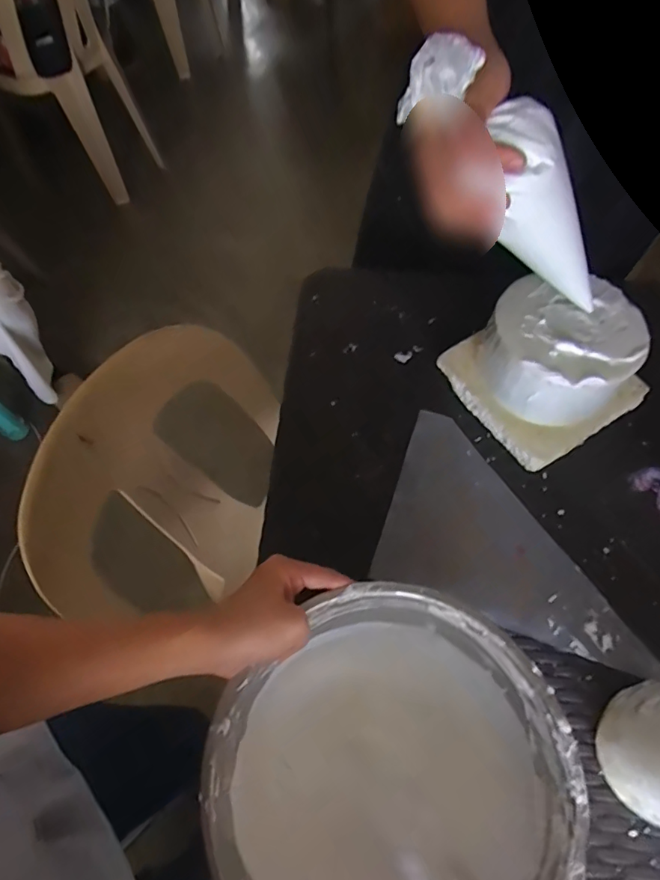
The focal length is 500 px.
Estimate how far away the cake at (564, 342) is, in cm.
52.3
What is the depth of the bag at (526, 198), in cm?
36.3
